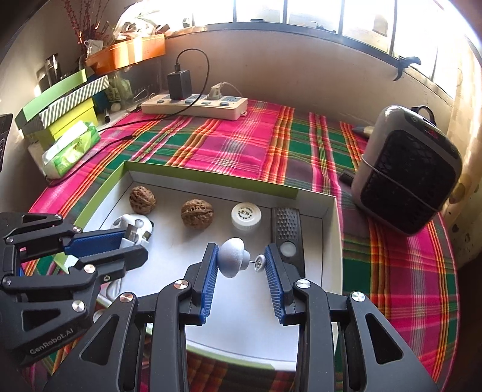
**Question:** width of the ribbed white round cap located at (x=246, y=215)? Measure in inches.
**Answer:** 1.0 in

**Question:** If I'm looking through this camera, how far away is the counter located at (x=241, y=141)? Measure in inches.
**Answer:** 10.9 in

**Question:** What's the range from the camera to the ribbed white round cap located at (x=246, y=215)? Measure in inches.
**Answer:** 6.4 in

